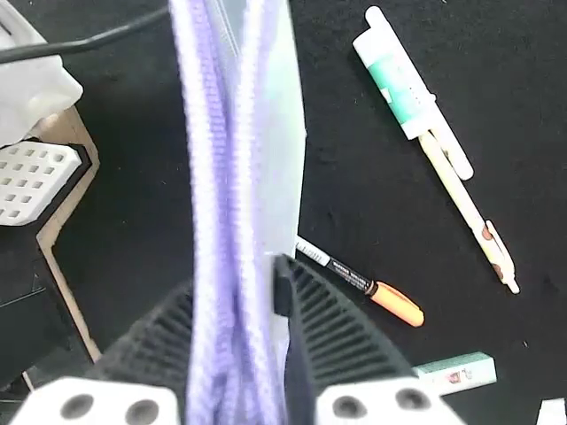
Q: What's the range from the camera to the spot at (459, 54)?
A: ~11.8 inches
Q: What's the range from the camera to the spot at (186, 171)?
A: ~11.0 inches
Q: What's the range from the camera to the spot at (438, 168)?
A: ~11.4 inches
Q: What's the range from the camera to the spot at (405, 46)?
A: ~11.6 inches
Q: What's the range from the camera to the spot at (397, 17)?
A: ~11.6 inches
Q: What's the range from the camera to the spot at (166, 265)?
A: ~10.9 inches
